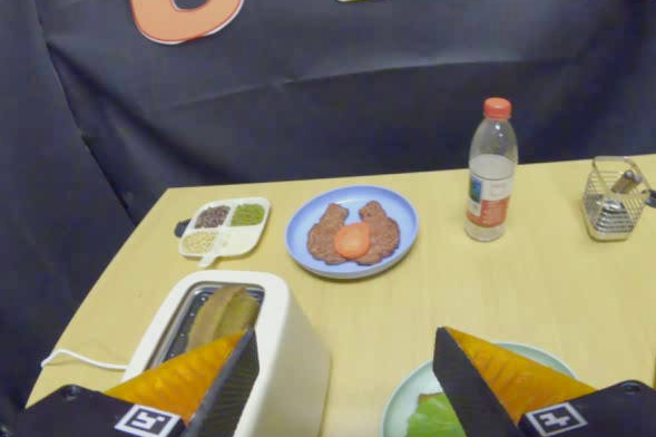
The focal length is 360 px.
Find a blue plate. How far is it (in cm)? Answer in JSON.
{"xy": [351, 196], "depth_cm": 62.4}
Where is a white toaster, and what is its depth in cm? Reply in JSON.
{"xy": [276, 433], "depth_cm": 19.7}
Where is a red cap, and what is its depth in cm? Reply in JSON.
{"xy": [495, 107], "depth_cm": 38.8}
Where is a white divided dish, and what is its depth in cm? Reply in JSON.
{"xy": [236, 238], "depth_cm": 57.3}
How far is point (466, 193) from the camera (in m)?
0.607
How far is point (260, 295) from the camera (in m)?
0.283
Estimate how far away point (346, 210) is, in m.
0.598
